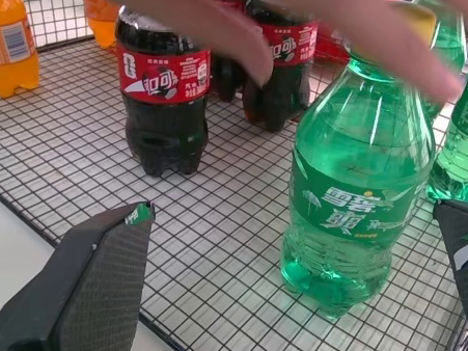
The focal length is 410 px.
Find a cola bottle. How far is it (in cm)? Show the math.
Position in the image: (164, 70)
Edges: (121, 91), (207, 91)
Span in the image = 207 - 121 = 86 px
Real span ~ 5.7 cm
Depth = focal length * real span / span in the image = 410 * 5.7 / 86 = 27.2 cm
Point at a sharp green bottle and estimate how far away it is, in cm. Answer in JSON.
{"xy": [450, 44], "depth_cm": 27.0}
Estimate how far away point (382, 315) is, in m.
0.24
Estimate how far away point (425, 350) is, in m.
0.23
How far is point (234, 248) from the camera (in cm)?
27.3
